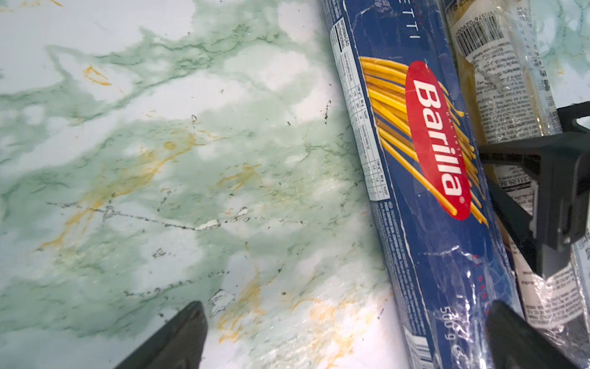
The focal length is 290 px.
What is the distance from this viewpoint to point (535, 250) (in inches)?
5.12

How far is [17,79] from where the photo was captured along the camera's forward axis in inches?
5.81

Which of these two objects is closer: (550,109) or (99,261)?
(99,261)

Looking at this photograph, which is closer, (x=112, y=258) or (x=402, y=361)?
(x=112, y=258)

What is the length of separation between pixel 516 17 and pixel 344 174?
169 mm

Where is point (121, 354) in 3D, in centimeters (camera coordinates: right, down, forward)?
(-7.5, 7.0, 15.0)

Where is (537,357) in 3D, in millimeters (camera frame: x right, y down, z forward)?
(61, 41, 67)

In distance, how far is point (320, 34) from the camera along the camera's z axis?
0.588 feet

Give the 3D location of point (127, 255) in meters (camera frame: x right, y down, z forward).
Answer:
(-0.077, 0.030, 0.152)

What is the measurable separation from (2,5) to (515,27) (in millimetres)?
294

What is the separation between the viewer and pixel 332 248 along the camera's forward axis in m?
0.17

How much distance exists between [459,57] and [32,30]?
24.5 cm

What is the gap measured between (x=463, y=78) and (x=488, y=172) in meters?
0.07

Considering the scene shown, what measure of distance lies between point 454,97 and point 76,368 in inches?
8.74

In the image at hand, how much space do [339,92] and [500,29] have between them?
123 millimetres

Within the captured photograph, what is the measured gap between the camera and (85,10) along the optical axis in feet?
0.51

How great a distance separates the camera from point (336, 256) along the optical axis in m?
0.17

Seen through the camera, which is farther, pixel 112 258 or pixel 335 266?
pixel 335 266

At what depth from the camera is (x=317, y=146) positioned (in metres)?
0.17

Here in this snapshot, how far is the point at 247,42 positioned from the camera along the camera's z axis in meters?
0.17

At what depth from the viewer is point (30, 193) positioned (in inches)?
5.77
